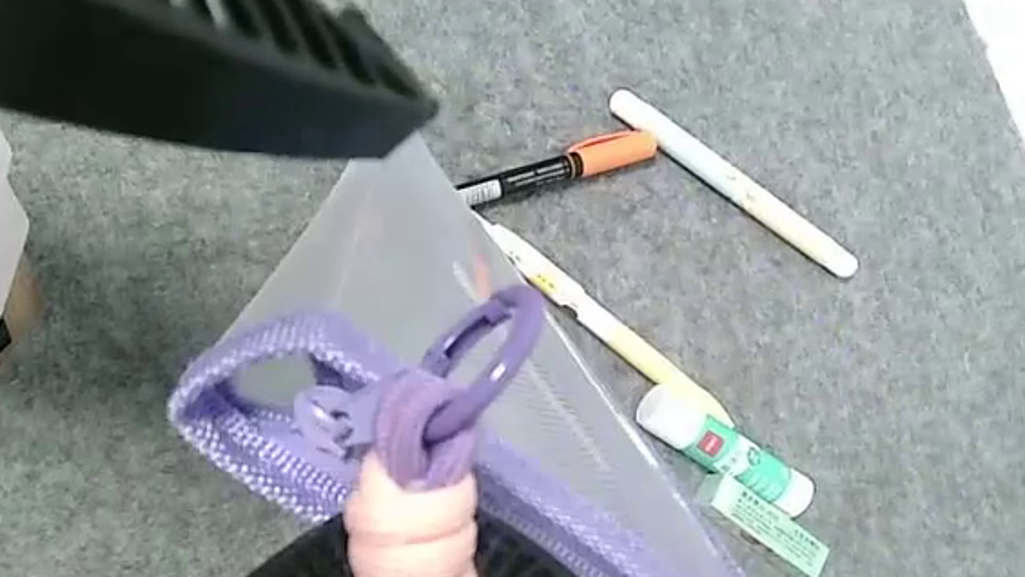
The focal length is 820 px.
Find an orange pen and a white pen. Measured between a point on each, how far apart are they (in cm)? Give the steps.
Orange pen: pixel (595, 156), depth ≈ 35.1 cm
White pen: pixel (679, 144), depth ≈ 36.7 cm
Offset across the image ≈ 4.1 cm
Depth offset = 36.7 − 35.1 = 1.6 cm
Straight-line distance = √(offset across the image² + depth offset²) = √(4.1² + 1.6²) = 4.4 cm
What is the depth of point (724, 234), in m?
0.38
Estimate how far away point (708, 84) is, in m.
0.39
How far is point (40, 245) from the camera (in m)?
0.28
